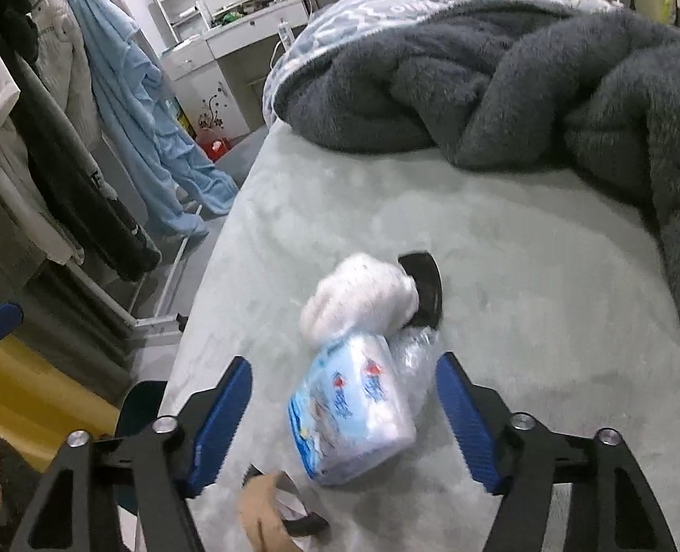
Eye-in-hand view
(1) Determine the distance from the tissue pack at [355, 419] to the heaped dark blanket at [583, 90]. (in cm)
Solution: Approx. 27.6 cm.
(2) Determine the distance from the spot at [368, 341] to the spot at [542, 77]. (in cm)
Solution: Approx. 23.5 cm.
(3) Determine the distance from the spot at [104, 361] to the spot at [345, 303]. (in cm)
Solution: Approx. 92.3 cm.
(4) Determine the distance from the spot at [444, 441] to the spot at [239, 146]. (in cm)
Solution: Approx. 153.2 cm.
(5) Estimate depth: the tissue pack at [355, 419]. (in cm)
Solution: Approx. 12.1 cm.
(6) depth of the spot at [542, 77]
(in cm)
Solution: Approx. 18.1 cm.
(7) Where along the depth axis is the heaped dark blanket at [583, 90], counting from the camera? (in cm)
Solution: Approx. 16.9 cm.
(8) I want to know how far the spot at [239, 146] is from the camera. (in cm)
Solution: Approx. 140.5 cm.
